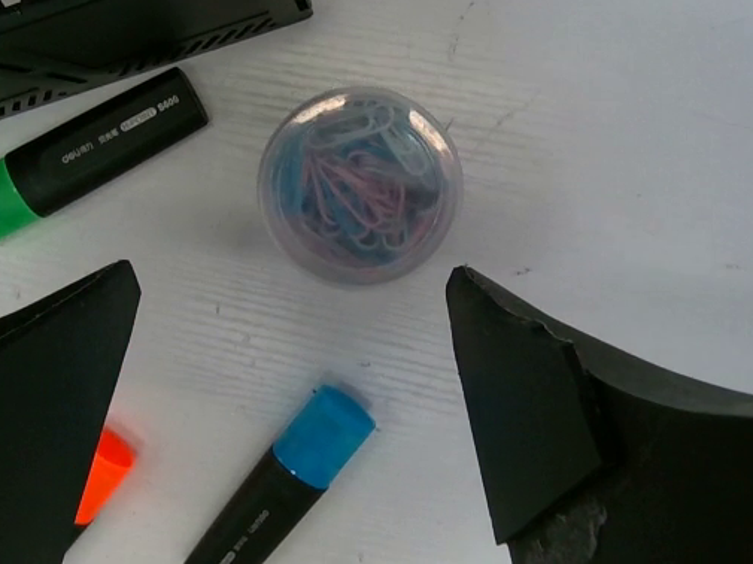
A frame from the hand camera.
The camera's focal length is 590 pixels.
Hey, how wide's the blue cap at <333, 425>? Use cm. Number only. 2.4
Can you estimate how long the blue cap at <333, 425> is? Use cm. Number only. 3.5
